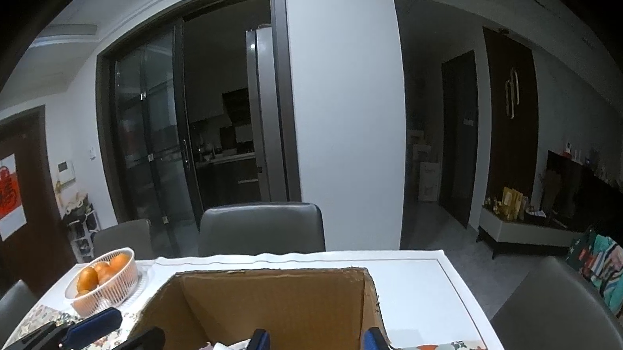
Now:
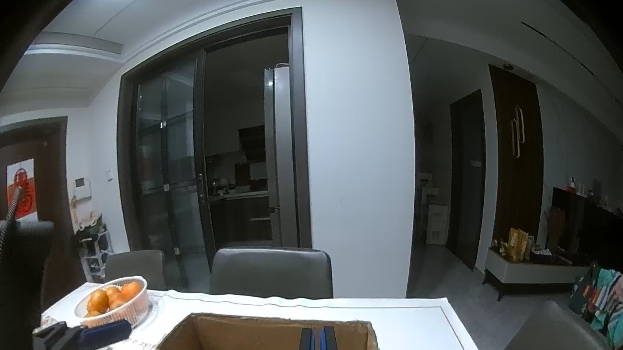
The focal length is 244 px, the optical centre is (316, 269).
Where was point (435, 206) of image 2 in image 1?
[427, 163]
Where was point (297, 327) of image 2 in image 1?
[287, 277]
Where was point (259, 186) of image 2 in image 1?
[245, 148]
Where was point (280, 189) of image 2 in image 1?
[267, 149]
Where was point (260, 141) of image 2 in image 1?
[245, 103]
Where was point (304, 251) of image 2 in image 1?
[293, 205]
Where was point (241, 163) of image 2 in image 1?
[226, 127]
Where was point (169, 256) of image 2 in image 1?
[157, 225]
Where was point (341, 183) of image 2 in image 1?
[330, 139]
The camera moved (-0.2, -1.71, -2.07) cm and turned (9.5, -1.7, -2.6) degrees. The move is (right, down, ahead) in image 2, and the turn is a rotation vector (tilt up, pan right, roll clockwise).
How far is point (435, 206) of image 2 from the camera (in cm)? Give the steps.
Match in image 1: (427, 163)
Lens distortion: too large to triangulate
Depth by eye ≈ 304.7 cm
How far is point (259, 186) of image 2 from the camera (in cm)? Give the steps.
Match in image 1: (245, 148)
Lens distortion: too large to triangulate
Depth by eye ≈ 351.0 cm
